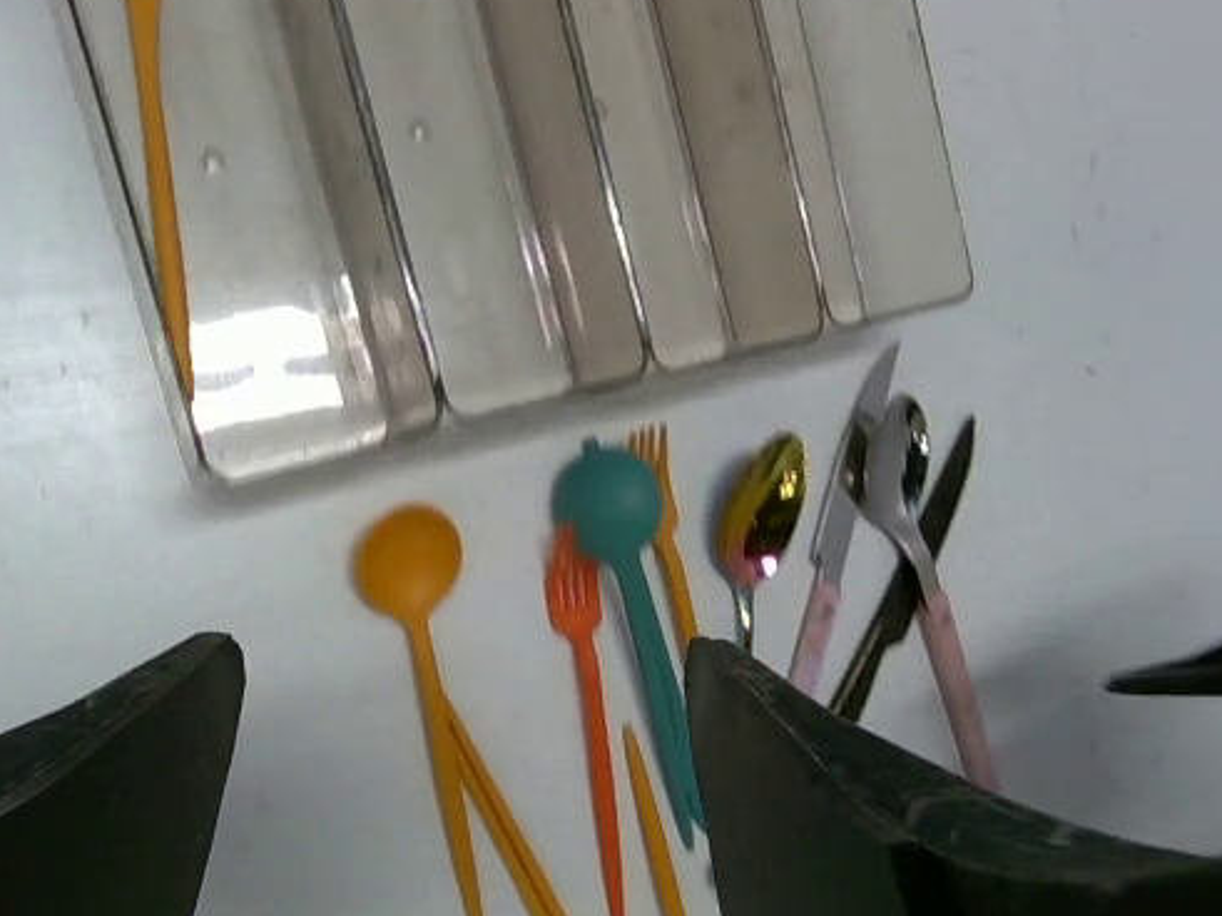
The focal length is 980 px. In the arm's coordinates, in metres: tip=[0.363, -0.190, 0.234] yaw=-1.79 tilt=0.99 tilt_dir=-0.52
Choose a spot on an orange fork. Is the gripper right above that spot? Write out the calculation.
Orange fork: pixel (571, 571)
Spot straight below the gripper: (238, 621)
Gap right in the image: about 0.130 m
Gap up in the image: about 0.019 m
Image right, in the arm's axes = (cos(yaw), sin(yaw)) = (cos(-1.79), sin(-1.79)) = (-0.217, -0.976)
Image up, in the arm's axes = (-sin(yaw), cos(yaw)) = (0.976, -0.217)
Move = gap right * image right + gap up * image up = 0.130 * (-0.217, -0.976) + 0.019 * (0.976, -0.217) = (-0.010, -0.131) m
New position = tip + move = (0.363, -0.190) + (-0.010, -0.131) = (0.353, -0.321) m
Distance to move = sqrt((-0.010)^2 + (-0.131)^2) = 0.131 m
Lined up (within 0.02 m)? 0.131 >= 0.02, so no
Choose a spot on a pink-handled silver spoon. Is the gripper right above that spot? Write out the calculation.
Pink-handled silver spoon: pixel (897, 446)
Spot straight below the gripper: (238, 621)
Gap right in the image: about 0.282 m
Gap up in the image: about 0.074 m
Image right, in the arm's axes = (cos(yaw), sin(yaw)) = (cos(-1.79), sin(-1.79)) = (-0.217, -0.976)
Image up, in the arm's axes = (-sin(yaw), cos(yaw)) = (0.976, -0.217)
Move = gap right * image right + gap up * image up = 0.282 * (-0.217, -0.976) + 0.074 * (0.976, -0.217) = (0.011, -0.291) m
New position = tip + move = (0.363, -0.190) + (0.011, -0.291) = (0.374, -0.481) m
Distance to move = sqrt(0.011^2 + (-0.291)^2) = 0.291 m
Lined up (within 0.02 m)? 0.291 >= 0.02, so no
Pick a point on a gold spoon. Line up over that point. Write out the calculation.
Gold spoon: pixel (770, 491)
Spot straight below the gripper: (238, 621)
Gap right in the image: about 0.210 m
Gap up in the image: about 0.051 m
Image right, in the arm's axes = (cos(yaw), sin(yaw)) = (cos(-1.79), sin(-1.79)) = (-0.217, -0.976)
Image up, in the arm's axes = (-sin(yaw), cos(yaw)) = (0.976, -0.217)
Move = gap right * image right + gap up * image up = 0.210 * (-0.217, -0.976) + 0.051 * (0.976, -0.217) = (0.004, -0.216) m
New position = tip + move = (0.363, -0.190) + (0.004, -0.216) = (0.367, -0.406) m
Distance to move = sqrt(0.004^2 + (-0.216)^2) = 0.216 m
Lined up to begin with (within 0.02 m)? 0.216 >= 0.02, so no
